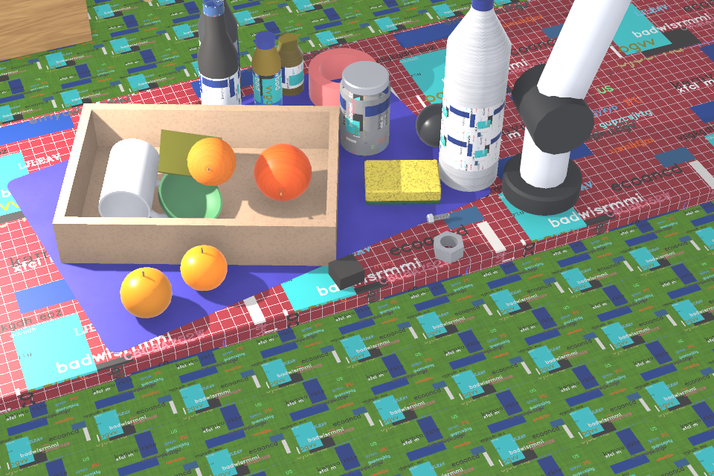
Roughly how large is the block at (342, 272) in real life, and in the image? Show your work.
Actual size ≈ 4.2 cm
Endpoints: (331, 277), (360, 266)
Size in the image = sqrt((360 - 331)^2 + (277 - 266)^2) = 31 px
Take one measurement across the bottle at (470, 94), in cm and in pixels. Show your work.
Actual size ≈ 8.7 cm
Endpoints: (443, 92), (505, 98)
Size in the image = sqrt((505 - 443)^2 + (98 - 92)^2) = 62 px
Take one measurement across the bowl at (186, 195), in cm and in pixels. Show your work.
Actual size ≈ 8.9 cm
Endpoints: (158, 195), (221, 196)
Size in the image = sqrt((221 - 158)^2 + (196 - 195)^2) = 63 px
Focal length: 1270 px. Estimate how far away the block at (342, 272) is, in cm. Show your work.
Distance from the camera = focal length * actual size / size in the image = 1270 * 4.2 / 31 = 172.1 cm
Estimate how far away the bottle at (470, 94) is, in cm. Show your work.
Distance from the camera = focal length * actual size / size in the image = 1270 * 8.7 / 62 = 178.2 cm
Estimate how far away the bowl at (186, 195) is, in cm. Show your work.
Distance from the camera = focal length * actual size / size in the image = 1270 * 8.9 / 63 = 179.4 cm
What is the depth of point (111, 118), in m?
1.889
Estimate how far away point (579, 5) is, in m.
1.640
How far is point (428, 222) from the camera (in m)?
1.809
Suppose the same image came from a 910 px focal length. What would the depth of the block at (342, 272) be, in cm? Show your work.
Distance from the camera = focal length * actual size / size in the image = 910 * 4.2 / 31 = 123.3 cm
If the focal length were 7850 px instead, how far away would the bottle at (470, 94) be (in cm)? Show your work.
Distance from the camera = focal length * actual size / size in the image = 7850 * 8.7 / 62 = 1101.5 cm
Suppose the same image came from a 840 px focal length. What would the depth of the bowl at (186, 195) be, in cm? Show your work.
Distance from the camera = focal length * actual size / size in the image = 840 * 8.9 / 63 = 118.7 cm
